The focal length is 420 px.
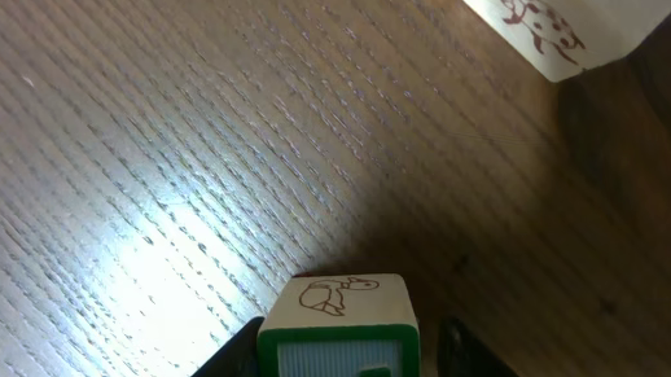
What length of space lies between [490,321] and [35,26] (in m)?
0.137

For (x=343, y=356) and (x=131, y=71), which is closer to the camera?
(x=343, y=356)

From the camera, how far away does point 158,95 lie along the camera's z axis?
0.351 ft

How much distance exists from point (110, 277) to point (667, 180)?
0.471 ft

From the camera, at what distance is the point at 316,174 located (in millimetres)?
106

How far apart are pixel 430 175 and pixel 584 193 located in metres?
0.038

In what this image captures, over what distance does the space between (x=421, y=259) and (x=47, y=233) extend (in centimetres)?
9.9

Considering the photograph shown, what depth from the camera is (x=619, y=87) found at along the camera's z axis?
0.322ft

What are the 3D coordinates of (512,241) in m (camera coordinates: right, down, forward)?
(0.044, 0.013, 0.103)

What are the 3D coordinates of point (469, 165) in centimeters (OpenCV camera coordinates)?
(3.3, -0.6, 10.3)

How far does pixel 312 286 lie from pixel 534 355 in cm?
6.1

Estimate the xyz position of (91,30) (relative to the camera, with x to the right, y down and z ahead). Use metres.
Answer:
(-0.061, -0.039, 0.107)

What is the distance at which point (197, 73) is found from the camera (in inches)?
4.16

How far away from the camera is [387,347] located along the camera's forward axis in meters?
0.074

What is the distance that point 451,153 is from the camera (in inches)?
4.04

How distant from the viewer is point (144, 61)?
0.106m

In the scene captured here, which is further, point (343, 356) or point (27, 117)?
point (27, 117)

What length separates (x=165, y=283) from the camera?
0.365 ft

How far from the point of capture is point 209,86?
10.6cm

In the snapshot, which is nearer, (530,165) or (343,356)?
(343,356)
